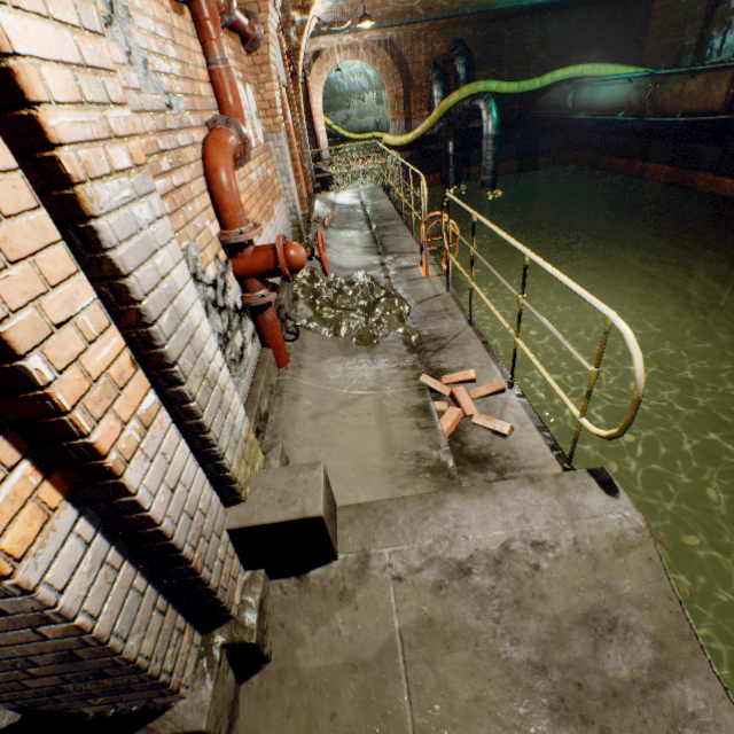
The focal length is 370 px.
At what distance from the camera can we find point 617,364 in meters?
11.6

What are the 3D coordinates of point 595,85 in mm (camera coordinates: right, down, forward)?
(7983, -9824, 12805)

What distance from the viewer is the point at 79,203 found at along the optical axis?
1.07m

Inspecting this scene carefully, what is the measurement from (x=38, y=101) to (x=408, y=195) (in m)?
18.5

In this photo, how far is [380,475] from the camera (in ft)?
8.75

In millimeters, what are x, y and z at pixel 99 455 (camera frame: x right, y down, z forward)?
(-817, 271, 1120)

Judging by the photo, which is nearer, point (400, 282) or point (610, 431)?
point (610, 431)

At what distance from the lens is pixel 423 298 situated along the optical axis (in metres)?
5.24

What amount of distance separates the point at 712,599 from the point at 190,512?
8944 mm

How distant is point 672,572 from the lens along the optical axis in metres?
6.78

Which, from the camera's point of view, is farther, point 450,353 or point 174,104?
point 450,353

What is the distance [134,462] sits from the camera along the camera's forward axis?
4.11 feet

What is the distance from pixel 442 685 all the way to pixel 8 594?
1.81m

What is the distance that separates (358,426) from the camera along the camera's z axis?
3074 millimetres

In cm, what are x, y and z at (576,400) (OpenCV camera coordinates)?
(605, 98, 1061)

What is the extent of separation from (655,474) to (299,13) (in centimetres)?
1292

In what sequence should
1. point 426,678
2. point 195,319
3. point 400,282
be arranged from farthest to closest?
point 400,282 > point 426,678 > point 195,319

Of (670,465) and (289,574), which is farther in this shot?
(670,465)

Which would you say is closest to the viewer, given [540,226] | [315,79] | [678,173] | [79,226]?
[79,226]

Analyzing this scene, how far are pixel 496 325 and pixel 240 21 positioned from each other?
12566 millimetres

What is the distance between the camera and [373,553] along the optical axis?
2098mm

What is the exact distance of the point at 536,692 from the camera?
174 centimetres

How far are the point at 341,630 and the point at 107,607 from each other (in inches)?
45.9
